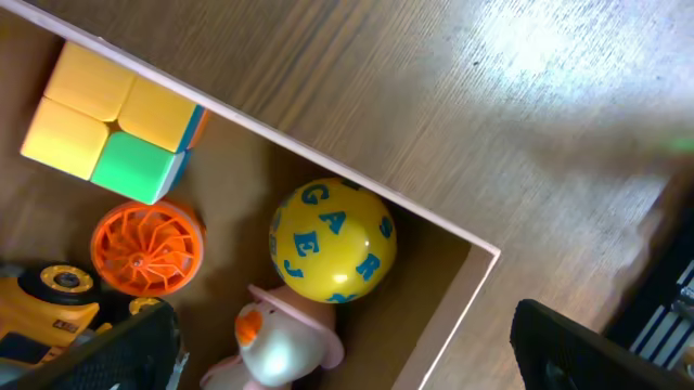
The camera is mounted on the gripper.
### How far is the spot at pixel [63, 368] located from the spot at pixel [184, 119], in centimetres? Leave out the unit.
11.2

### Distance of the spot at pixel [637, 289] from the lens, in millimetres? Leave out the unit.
306

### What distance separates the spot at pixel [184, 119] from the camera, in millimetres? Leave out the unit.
151

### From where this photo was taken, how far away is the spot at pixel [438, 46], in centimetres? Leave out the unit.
21.7

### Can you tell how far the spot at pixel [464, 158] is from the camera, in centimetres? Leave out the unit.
23.8

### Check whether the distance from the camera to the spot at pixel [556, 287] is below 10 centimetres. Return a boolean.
false

